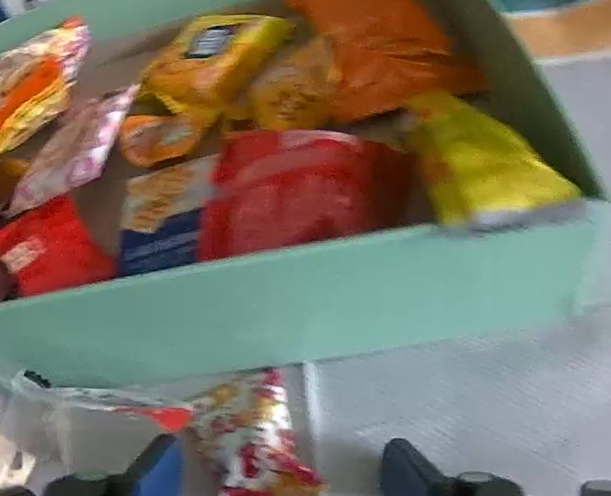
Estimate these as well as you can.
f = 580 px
[request] Seen from the camera, which is farther off, the spot at (275, 122) or the mint-green box at (179, 319)?
[reply] the spot at (275, 122)
[request] camera to the red-and-yellow snack packet at (257, 443) distance pls
[reply] 165 mm
[request] Find the depth of the spot at (210, 342).
[reply] 176 mm
[request] The spot at (364, 277) is it farther from camera than the spot at (341, 362)? Yes or no?
[reply] no
[request] The spot at (91, 294) — depth?
[reply] 153 mm
[request] Give me the depth of the spot at (113, 303).
[reply] 157 mm
[request] What depth would a depth sensor at the camera report for the spot at (433, 55)?
[reply] 248 mm
